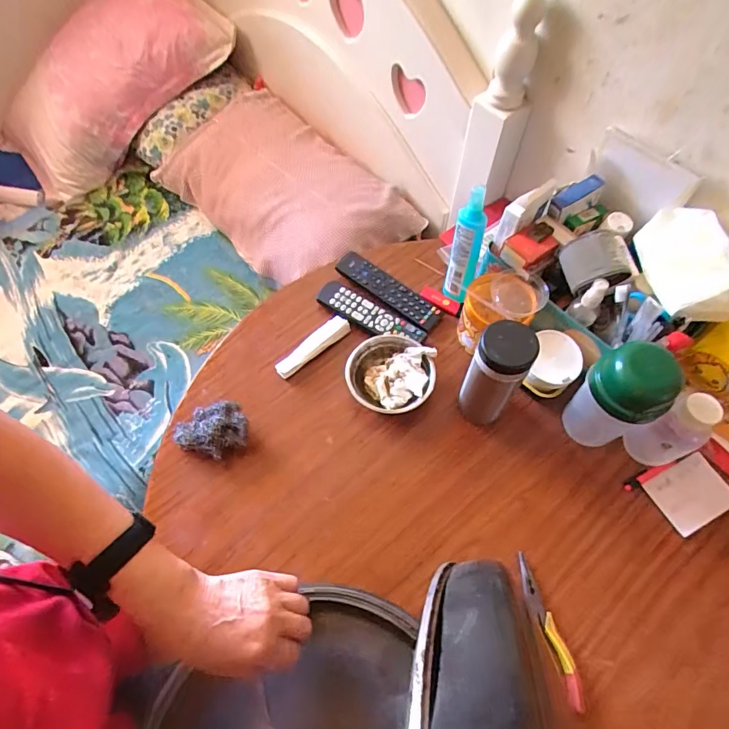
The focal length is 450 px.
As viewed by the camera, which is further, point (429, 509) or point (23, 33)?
point (23, 33)

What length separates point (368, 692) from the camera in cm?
46.0

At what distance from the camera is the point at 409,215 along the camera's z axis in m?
0.914

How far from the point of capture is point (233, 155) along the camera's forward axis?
1000mm

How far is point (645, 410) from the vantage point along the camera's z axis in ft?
1.618

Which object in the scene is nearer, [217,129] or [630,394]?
[630,394]

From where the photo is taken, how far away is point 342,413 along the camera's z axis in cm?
64.4

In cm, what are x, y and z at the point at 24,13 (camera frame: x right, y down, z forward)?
(-76.8, -79.3, 101.2)

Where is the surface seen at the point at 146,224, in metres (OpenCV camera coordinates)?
(-0.543, -0.350, 1.120)

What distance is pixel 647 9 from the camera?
1.782 ft

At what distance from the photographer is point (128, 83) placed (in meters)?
1.052

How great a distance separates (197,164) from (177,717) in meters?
1.044

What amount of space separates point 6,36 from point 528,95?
120.7 centimetres

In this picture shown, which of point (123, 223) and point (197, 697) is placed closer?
point (197, 697)

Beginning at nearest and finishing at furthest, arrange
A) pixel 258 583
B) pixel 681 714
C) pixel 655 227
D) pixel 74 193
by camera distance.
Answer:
pixel 258 583 → pixel 681 714 → pixel 655 227 → pixel 74 193

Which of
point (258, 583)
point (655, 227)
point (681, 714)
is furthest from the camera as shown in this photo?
point (655, 227)

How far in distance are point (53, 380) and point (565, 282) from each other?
102.8 cm

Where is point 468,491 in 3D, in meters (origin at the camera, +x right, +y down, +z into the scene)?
(0.139, 0.170, 0.597)

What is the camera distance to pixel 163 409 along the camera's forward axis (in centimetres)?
94.9

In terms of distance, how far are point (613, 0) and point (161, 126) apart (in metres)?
0.965

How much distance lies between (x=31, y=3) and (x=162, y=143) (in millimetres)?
379

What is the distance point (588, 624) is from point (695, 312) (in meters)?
0.391

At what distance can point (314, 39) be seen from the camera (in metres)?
0.808
